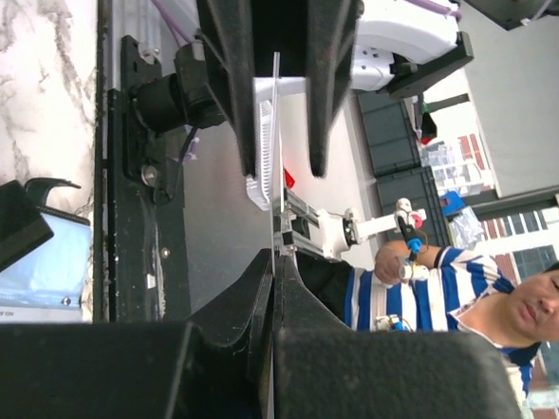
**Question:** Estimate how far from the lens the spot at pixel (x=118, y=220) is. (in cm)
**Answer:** 40.9 cm

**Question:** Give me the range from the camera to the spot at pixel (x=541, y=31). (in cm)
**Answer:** 248.9 cm

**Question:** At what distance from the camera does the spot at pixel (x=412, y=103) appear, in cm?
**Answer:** 64.2 cm

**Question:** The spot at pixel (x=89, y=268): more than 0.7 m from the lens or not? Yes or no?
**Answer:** no

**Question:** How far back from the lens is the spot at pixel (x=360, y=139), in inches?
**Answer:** 98.8 in

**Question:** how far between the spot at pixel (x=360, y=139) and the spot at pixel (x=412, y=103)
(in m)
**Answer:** 1.917 m

